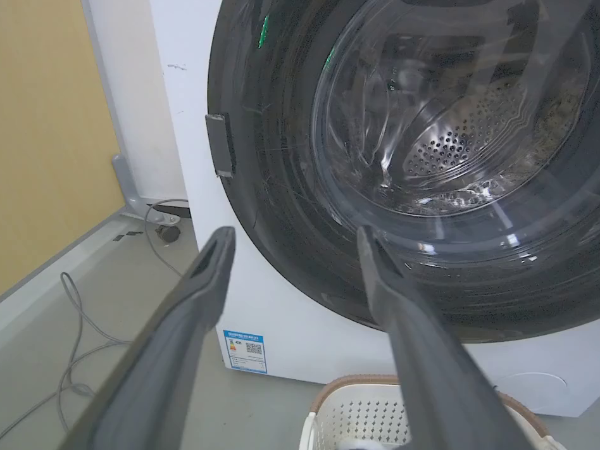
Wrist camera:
Query: I want the one farther from the camera, the point at column 139, row 197 or the point at column 540, row 87.
Result: the point at column 139, row 197
Query: Where in the image can you see the washing machine door? It may not be in the frame, in which case answer "None".
Result: column 470, row 154
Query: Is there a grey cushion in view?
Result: no
Query: Is the separation between the point at column 336, row 317 and the camera under 20 centimeters?
Result: no
